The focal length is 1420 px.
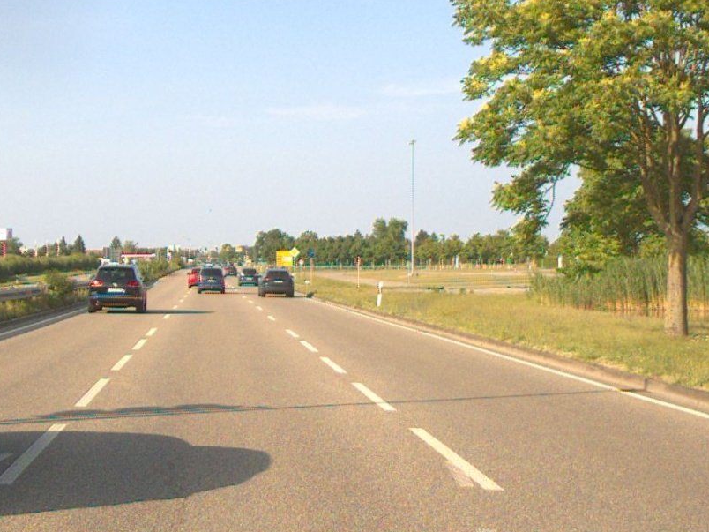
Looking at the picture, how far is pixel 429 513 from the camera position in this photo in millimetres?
9207

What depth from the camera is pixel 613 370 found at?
22.2 m

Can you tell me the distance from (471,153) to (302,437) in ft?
82.3

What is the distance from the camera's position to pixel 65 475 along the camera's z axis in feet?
34.2

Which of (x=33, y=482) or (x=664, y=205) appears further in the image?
(x=664, y=205)

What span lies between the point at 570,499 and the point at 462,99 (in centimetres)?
2826

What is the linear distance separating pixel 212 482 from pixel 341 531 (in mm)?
2151

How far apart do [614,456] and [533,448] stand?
2.38 ft

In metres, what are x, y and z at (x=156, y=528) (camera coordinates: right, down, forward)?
(-1.19, 1.51, 8.50)

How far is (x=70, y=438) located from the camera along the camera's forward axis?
12.9 m

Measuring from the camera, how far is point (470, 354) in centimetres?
2788

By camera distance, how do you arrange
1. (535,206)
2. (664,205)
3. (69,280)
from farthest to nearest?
(69,280)
(535,206)
(664,205)

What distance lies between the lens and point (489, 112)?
35634 mm

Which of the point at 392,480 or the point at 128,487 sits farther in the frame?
the point at 392,480

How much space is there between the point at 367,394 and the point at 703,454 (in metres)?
6.25

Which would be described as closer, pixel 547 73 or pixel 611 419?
pixel 611 419

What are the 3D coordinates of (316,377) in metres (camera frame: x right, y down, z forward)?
(-0.57, 1.57, 21.11)

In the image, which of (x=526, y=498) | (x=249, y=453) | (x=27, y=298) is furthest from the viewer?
(x=27, y=298)

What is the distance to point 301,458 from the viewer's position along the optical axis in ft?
38.9

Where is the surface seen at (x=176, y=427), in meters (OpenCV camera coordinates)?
(-1.75, 1.51, 13.87)

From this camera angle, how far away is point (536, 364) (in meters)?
24.9

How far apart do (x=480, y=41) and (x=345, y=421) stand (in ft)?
83.6

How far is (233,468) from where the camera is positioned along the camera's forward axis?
11086 mm
